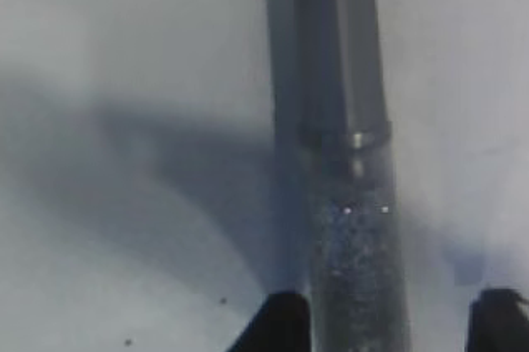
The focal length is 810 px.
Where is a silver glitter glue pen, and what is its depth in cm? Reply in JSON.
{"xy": [344, 136], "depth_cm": 11.8}
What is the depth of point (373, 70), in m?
0.120
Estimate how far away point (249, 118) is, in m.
0.126
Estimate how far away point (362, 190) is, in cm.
12.1
